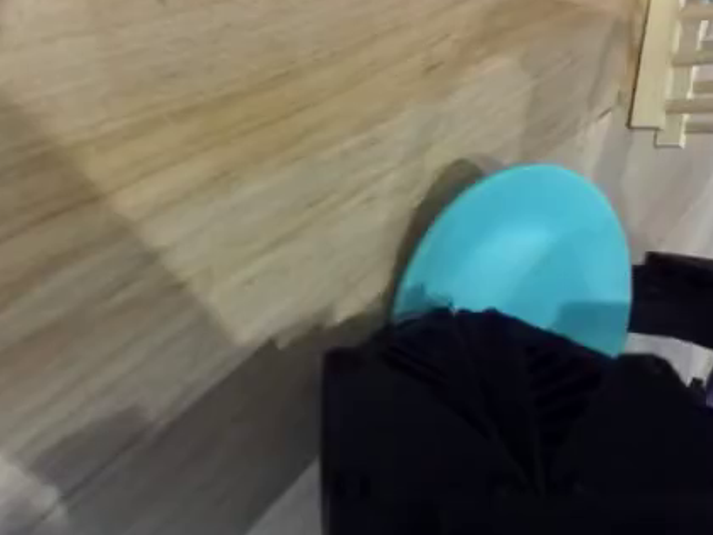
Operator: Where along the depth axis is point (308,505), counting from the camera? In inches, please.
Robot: About 7.1 in.
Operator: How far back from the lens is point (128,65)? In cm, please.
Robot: About 11.3 cm.
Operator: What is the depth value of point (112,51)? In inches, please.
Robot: About 4.3 in.
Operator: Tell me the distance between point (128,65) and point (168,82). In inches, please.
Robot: About 0.4 in.
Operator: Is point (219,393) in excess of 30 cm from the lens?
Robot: No.
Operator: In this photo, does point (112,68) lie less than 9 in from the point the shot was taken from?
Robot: Yes.
